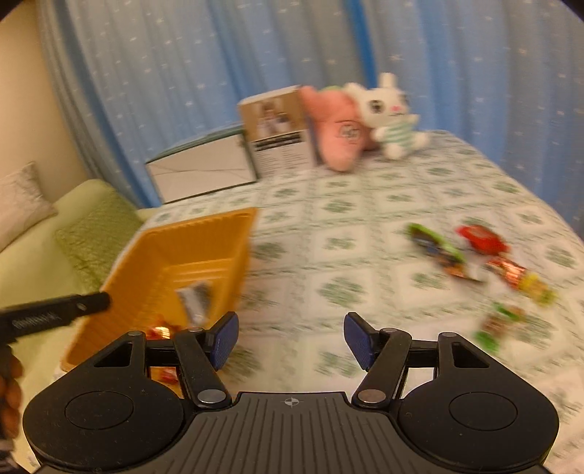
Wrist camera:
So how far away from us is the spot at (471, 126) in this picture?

Close to 627 millimeters.

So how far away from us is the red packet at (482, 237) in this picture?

Close to 252 millimeters.

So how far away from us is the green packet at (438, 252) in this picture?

Close to 276 millimeters.

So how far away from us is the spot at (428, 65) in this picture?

Close to 527 millimeters.

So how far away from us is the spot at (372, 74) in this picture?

Close to 597 millimeters.

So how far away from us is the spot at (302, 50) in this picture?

Close to 642 millimeters.

